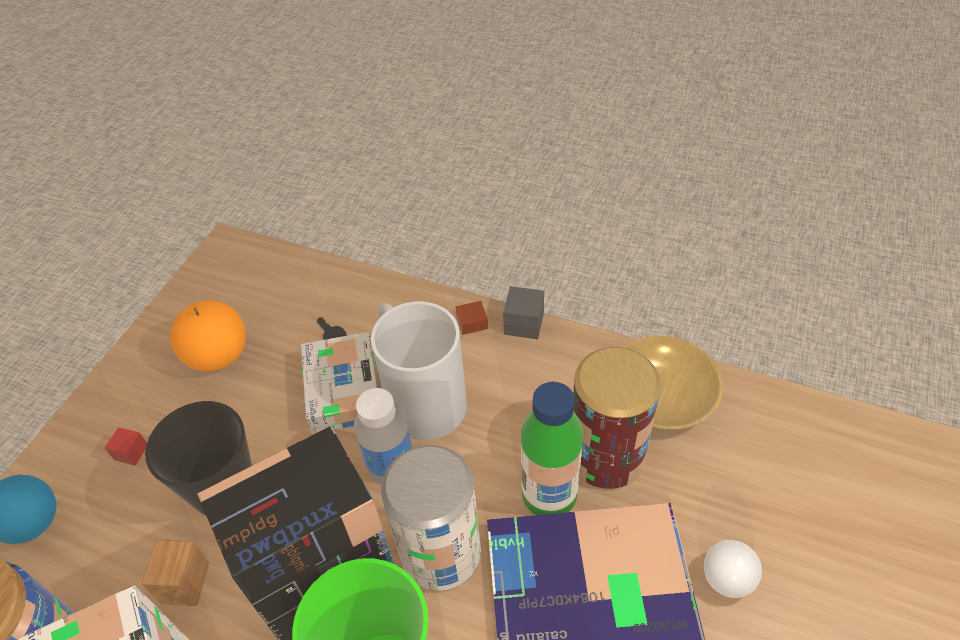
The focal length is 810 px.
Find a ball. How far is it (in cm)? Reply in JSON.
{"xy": [732, 568], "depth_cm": 60.4}
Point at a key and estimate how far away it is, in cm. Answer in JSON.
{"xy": [330, 330], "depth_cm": 81.6}
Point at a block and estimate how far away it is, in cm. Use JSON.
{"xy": [126, 446], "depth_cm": 71.8}
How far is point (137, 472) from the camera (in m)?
0.73
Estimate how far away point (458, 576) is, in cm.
62.9
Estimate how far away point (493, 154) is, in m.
2.08
